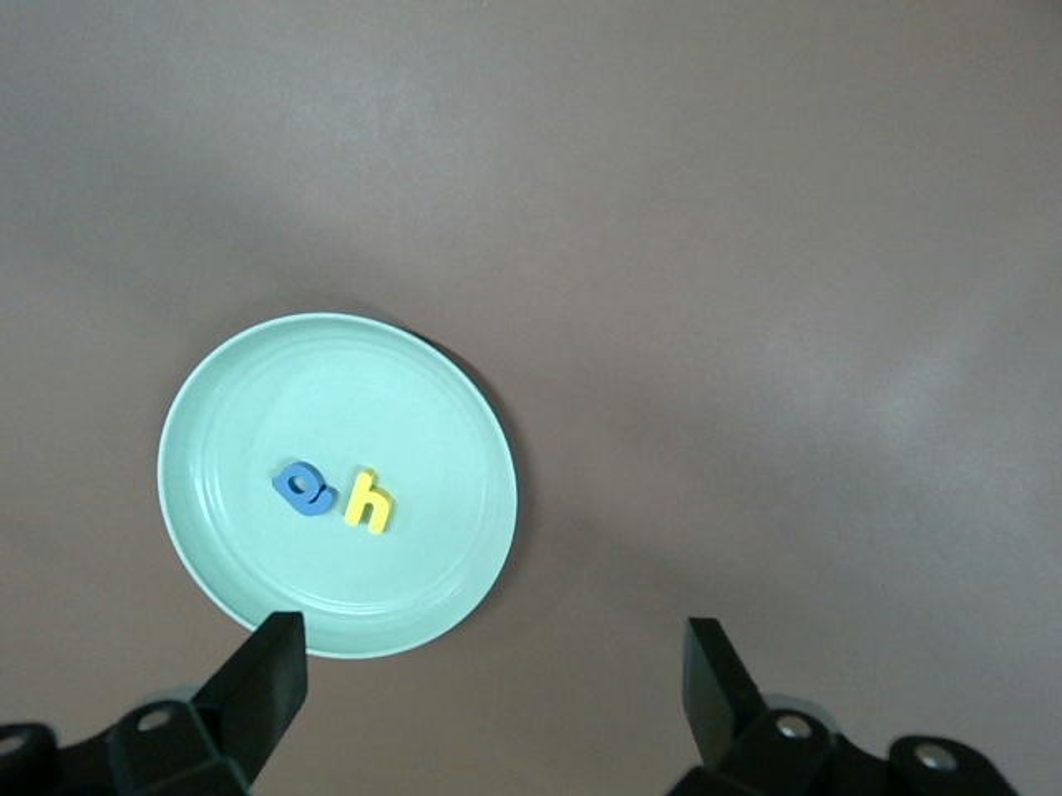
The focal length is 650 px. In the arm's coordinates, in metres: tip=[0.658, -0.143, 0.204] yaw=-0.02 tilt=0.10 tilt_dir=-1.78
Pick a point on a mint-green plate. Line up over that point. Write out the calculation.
Mint-green plate: pixel (344, 393)
Going straight down, the gripper lands at: (525, 445)
Error right in the picture ≈ -0.101 m
Error up in the picture ≈ 0.032 m
Picture right, in the arm's axes = (cos(yaw), sin(yaw)) = (cos(-0.02), sin(-0.02)) = (1.000, -0.020)
Picture up, in the arm's axes = (-sin(yaw), cos(yaw)) = (0.020, 1.000)
Move = error right × picture right + error up × picture up = -0.101 × (1.000, -0.020) + 0.032 × (0.020, 1.000) = (-0.100, 0.034) m
New position = tip + move = (0.658, -0.143) + (-0.100, 0.034) = (0.558, -0.109) m
Length of the move = √((-0.100)² + 0.034²) = 0.106 m
Lined up before moving (within 0.02 m)? 0.106 ≥ 0.02, so no
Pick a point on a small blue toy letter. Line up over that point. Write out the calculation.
Small blue toy letter: pixel (301, 485)
Going straight down, the gripper lands at: (525, 445)
Error right in the picture ≈ -0.131 m
Error up in the picture ≈ -0.022 m
Picture right, in the arm's axes = (cos(yaw), sin(yaw)) = (cos(-0.02), sin(-0.02)) = (1.000, -0.020)
Picture up, in the arm's axes = (-sin(yaw), cos(yaw)) = (0.020, 1.000)
Move = error right × picture right + error up × picture up = -0.131 × (1.000, -0.020) + (-0.022) × (0.020, 1.000) = (-0.131, -0.019) m
New position = tip + move = (0.658, -0.143) + (-0.131, -0.019) = (0.527, -0.162) m
Length of the move = √((-0.131)² + (-0.019)²) = 0.132 m
Lined up before moving (within 0.02 m)? 0.132 ≥ 0.02, so no
